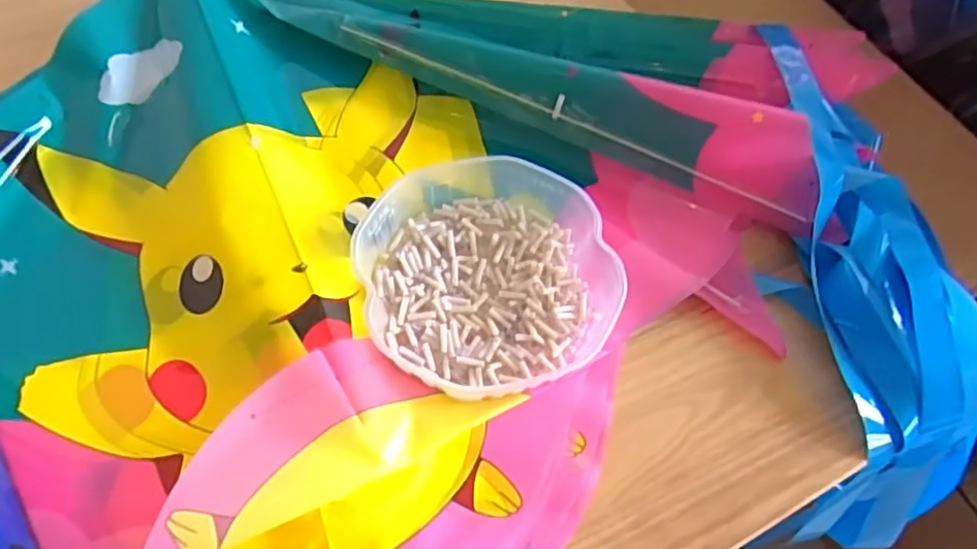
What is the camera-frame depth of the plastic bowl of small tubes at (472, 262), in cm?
41.9
